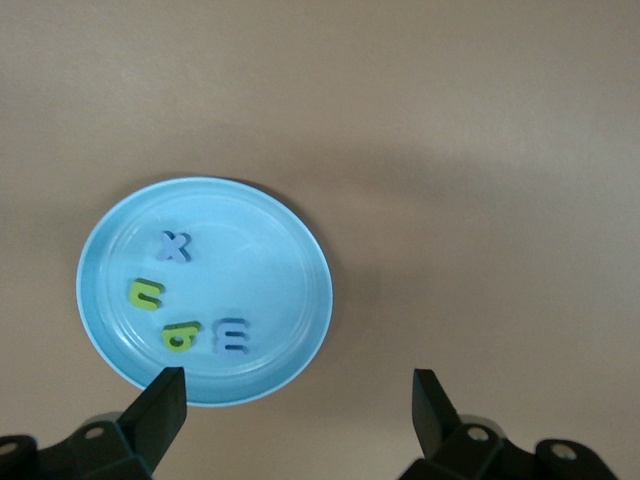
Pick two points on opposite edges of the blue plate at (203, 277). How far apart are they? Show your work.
Physical span ≈ 19.8 cm
Edges: (83, 250), (326, 329)
Apparent span = √((326 − 83)² + (329 − 250)²) = 256 px
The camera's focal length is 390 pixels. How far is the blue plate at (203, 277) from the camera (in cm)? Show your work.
Distance = focal length × physical span / apparent span = 390 × 19.8 / 256 = 30.2 cm
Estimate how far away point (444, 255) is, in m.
0.35
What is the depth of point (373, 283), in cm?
34.9
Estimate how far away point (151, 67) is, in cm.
27.9
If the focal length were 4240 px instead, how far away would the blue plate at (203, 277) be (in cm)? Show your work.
Distance = focal length × physical span / apparent span = 4240 × 19.8 / 256 = 327.9 cm
